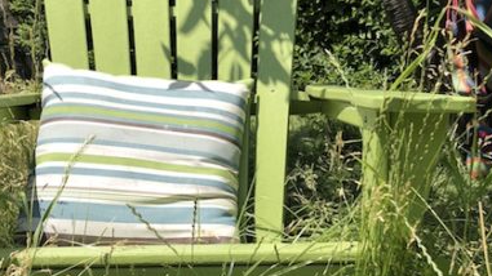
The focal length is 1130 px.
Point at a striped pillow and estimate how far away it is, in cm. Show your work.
Pixel: (137, 160)
Opposite edges: (36, 163), (238, 155)
Apparent size = sqrt((238 - 36)^2 + (163 - 155)^2) = 202 px
True size ≈ 39.1 cm
Depth = focal length * true size / apparent size = 1130 * 39.1 / 202 = 218.7 cm
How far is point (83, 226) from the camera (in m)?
2.083
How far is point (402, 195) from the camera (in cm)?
176.8
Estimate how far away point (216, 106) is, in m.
2.285
